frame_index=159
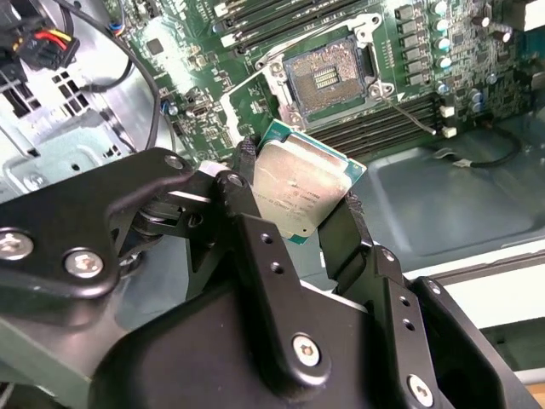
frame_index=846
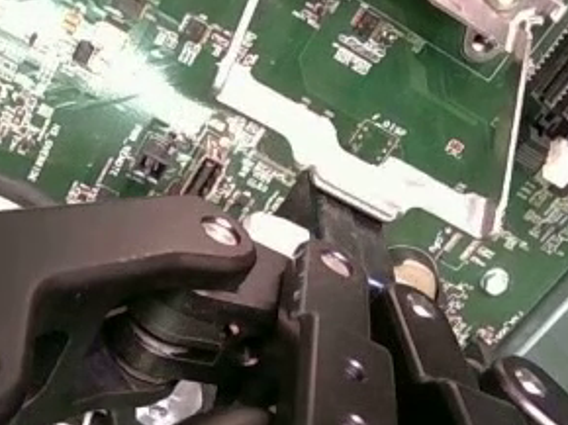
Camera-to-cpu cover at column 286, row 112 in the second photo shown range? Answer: 0.194 m
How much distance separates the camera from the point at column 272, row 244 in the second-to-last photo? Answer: 0.089 m
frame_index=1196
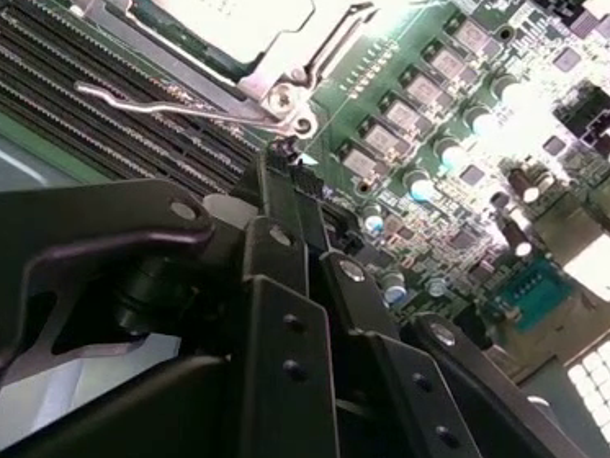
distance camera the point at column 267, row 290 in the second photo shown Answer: 0.123 m
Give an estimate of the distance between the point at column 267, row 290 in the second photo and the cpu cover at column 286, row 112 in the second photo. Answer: 0.081 m
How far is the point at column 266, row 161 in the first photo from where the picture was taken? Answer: 0.145 m
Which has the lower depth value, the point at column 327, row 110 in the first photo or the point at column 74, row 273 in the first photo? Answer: the point at column 74, row 273 in the first photo
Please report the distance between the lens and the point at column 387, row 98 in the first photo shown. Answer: 0.288 m
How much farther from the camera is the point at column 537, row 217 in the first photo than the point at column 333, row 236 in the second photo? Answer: 0.067 m
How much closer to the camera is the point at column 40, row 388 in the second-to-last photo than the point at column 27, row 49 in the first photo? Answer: 0.094 m
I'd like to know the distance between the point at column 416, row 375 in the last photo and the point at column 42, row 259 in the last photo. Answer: 0.057 m
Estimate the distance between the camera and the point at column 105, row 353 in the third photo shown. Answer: 0.107 m
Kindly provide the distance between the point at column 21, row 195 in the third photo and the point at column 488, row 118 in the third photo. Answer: 0.159 m
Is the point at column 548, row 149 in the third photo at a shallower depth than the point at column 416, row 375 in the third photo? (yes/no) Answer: no
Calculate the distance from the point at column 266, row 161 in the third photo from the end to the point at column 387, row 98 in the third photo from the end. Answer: 0.189 m
